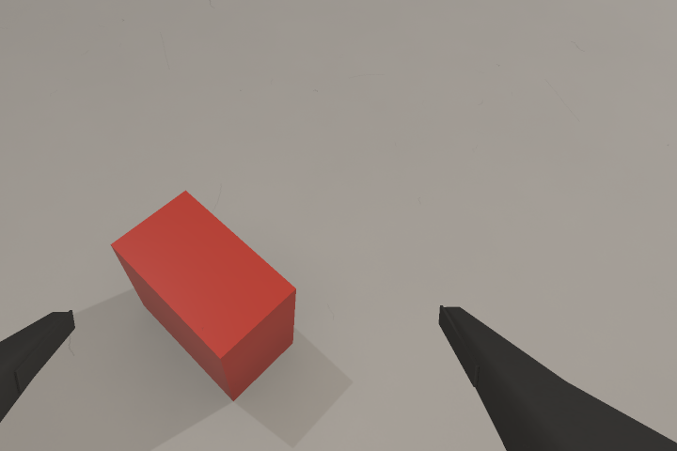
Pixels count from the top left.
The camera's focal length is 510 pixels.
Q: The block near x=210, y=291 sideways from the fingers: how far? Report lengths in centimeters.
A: left by 1.8 centimetres
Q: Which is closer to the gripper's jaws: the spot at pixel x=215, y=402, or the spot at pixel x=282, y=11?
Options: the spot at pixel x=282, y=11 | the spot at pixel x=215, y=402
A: the spot at pixel x=215, y=402
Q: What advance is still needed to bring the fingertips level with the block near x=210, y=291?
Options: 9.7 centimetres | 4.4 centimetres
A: 4.4 centimetres
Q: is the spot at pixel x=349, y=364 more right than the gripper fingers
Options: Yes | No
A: Yes
